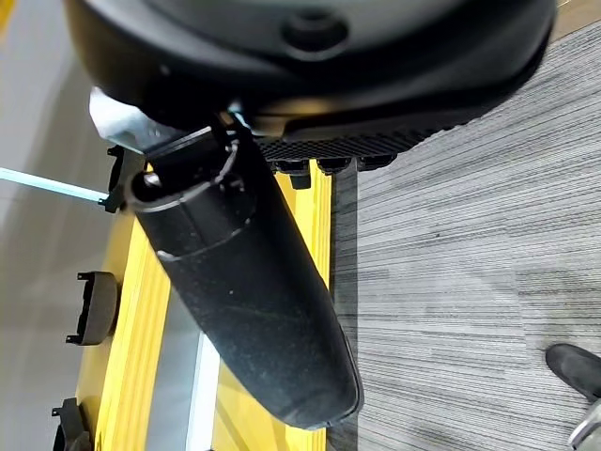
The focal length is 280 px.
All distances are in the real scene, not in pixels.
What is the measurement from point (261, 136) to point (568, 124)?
0.776m

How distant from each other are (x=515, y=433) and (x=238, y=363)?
0.716 metres

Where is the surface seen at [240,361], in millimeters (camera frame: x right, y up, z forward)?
(-15, -33, 73)

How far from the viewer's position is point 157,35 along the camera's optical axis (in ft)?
0.132

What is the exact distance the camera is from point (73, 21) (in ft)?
0.138

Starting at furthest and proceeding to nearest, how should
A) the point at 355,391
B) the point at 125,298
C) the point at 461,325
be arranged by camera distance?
the point at 461,325
the point at 125,298
the point at 355,391

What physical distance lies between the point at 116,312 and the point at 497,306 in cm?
75.0

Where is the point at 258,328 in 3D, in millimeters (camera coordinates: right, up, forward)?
(-10, -23, 69)

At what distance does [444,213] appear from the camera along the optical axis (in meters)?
0.717

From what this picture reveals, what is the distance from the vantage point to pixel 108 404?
40.8 centimetres

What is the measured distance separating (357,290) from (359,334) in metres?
0.124

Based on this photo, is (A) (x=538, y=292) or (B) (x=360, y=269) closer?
(A) (x=538, y=292)

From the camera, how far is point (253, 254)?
0.199ft

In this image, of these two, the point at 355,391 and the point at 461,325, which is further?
the point at 461,325

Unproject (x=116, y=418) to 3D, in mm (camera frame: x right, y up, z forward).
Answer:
(-260, -262, 397)

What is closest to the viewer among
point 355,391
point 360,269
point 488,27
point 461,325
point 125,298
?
point 488,27

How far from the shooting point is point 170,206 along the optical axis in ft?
0.174

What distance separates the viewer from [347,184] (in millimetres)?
990

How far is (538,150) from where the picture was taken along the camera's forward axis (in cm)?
59.5

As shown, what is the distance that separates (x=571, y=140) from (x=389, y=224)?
16.68 inches

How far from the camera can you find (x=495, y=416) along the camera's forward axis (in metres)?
0.558

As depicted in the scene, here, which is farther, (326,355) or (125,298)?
(125,298)

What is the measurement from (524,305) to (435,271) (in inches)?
7.43
